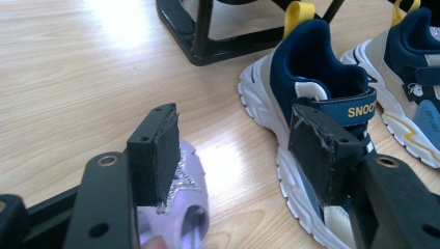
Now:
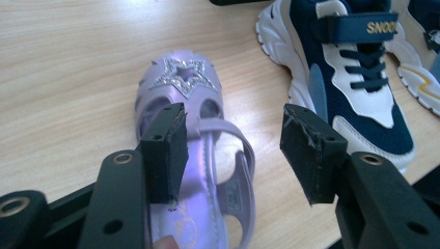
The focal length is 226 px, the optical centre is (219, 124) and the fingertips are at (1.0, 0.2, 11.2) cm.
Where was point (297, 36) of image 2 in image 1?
[278, 106]
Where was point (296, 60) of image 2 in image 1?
[280, 127]
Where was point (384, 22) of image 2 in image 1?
[364, 105]
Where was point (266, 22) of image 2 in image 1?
[247, 85]
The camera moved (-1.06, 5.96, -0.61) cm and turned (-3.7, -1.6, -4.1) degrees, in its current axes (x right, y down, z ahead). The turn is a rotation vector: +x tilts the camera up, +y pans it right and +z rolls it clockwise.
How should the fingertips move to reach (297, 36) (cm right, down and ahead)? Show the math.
Same point in image 1: (278, 106)
Lens distortion: small
Corrected for the turn = (278, 106) rotated by (3.7, 1.6, 4.1) degrees = (287, 96)
Parallax in y = 96 − 36 = 60 px
Pixels from centre = 96 − 124 = -28 px
Depth = (focal length × move down − pixels from centre × move ahead) ÷ parallax = (226 × 5.96 − (-28) × (-0.61)) ÷ 60 = (1346.96 − 17.08) ÷ 60 = 1329.88 ÷ 60 = 22.2 cm
Right of the camera = (x − centre x) × depth ÷ focal length = (297 − 219) × 22.2 ÷ 226 = 7.7 cm
Down from the camera = (y − centre y) × depth ÷ focal length = (36 − 124) × 22.2 ÷ 226 = -8.6 cm
Offset = (right, down, depth) − fingertips = (7.7, -8.6, 22.2) − (1.0, 0.2, 11.2) = (6.7, -8.8, 11.0) cm
If I closed now, would that point be between the fingertips? no
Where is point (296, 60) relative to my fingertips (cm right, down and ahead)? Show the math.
Same point in image 1: (280, 127)
Lens distortion: small
Corrected for the turn = (280, 127) rotated by (3.7, 1.6, 4.1) degrees = (287, 117)
Parallax in y = 117 − 60 = 57 px
Pixels from centre = 117 − 124 = -7 px
Depth = (focal length × move down − pixels from centre × move ahead) ÷ parallax = (226 × 5.96 − (-7) × (-0.61)) ÷ 57 = (1346.96 − 4.27) ÷ 57 = 1342.69 ÷ 57 = 23.6 cm
Right of the camera = (x − centre x) × depth ÷ focal length = (296 − 219) × 23.6 ÷ 226 = 8.0 cm
Down from the camera = (y − centre y) × depth ÷ focal length = (60 − 124) × 23.6 ÷ 226 = -6.7 cm
Offset = (right, down, depth) − fingertips = (8.0, -6.7, 23.6) − (1.0, 0.2, 11.2) = (7.0, -6.9, 12.4) cm
If I closed now, would that point be between the fingertips? no
